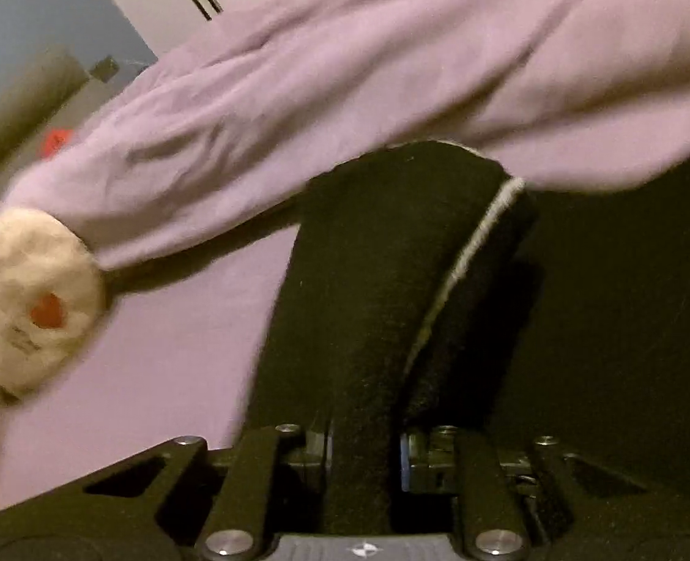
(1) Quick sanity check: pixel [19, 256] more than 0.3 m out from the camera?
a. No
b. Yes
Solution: b. Yes
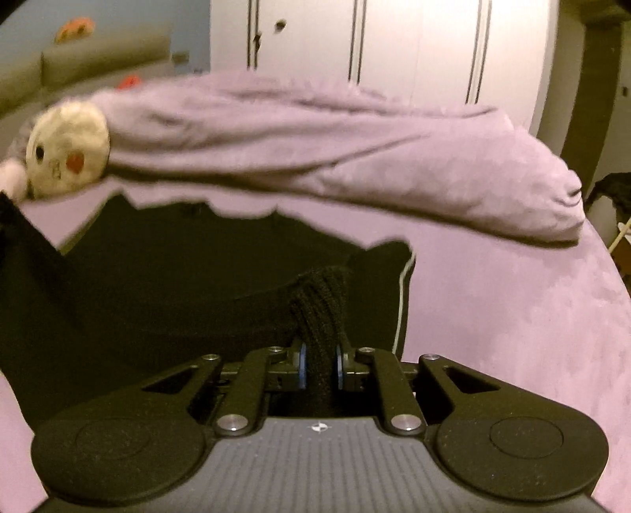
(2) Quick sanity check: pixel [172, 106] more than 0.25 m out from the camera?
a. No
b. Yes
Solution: b. Yes
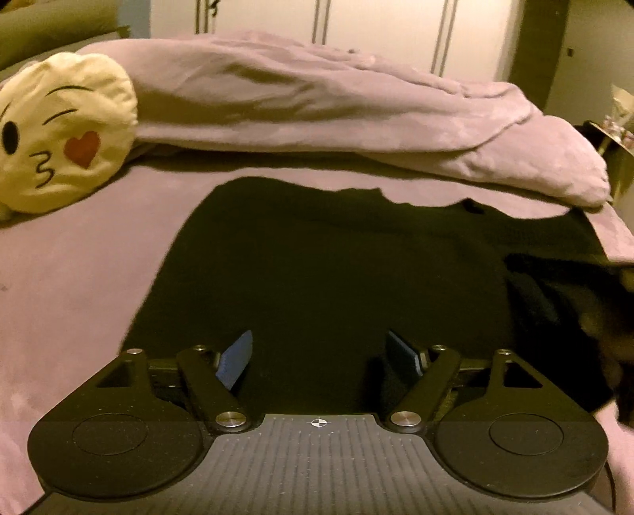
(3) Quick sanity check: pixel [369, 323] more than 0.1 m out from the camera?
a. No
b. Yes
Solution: b. Yes
